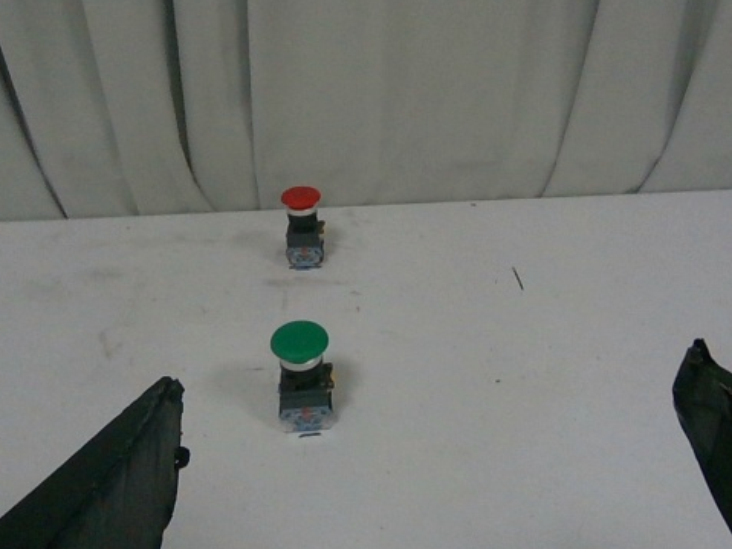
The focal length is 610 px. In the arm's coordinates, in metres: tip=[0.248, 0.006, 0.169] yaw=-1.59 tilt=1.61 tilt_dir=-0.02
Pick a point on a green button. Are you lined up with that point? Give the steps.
Green button: pixel (300, 341)
Where the gripper would land, going straight down: below the image
Offset right in the image ≈ -0.051 m
Offset up in the image ≈ 0.239 m
Image right, in the arm's axes = (cos(yaw), sin(yaw)) = (cos(-1.59), sin(-1.59)) = (-0.019, -1.000)
Image up, in the arm's axes = (-sin(yaw), cos(yaw)) = (1.000, -0.019)
Move = offset right × image right + offset up × image up = -0.051 × (-0.019, -1.000) + 0.239 × (1.000, -0.019) = (0.240, 0.046) m
Target = tip + move = (0.248, 0.006) + (0.240, 0.046) = (0.488, 0.052) m
Length of the move = √(0.240² + 0.046²) = 0.244 m
Lined up (within 0.02 m)? 0.244 ≥ 0.02, so no
